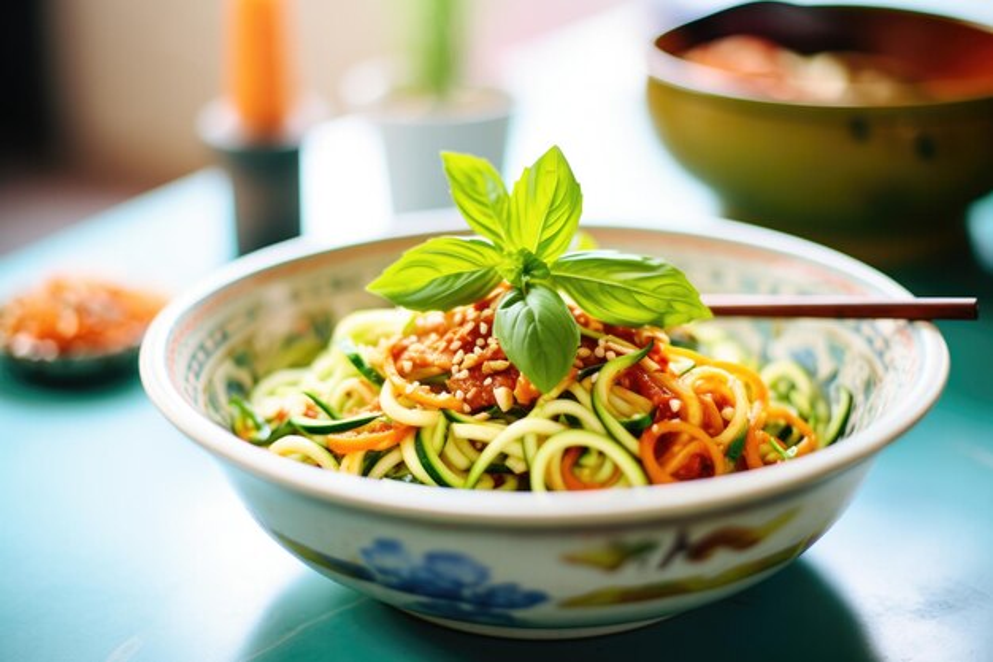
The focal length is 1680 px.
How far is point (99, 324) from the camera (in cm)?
52.9
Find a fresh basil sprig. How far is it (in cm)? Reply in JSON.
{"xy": [535, 267], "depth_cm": 43.3}
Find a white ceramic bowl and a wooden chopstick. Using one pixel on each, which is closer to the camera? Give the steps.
White ceramic bowl: at (541, 532), depth ≈ 34.9 cm
Wooden chopstick: at (839, 307), depth ≈ 45.1 cm
Comparison: 34.9 < 45.1
Closer to the camera: white ceramic bowl
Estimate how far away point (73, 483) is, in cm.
47.2
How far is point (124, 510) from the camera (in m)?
0.459
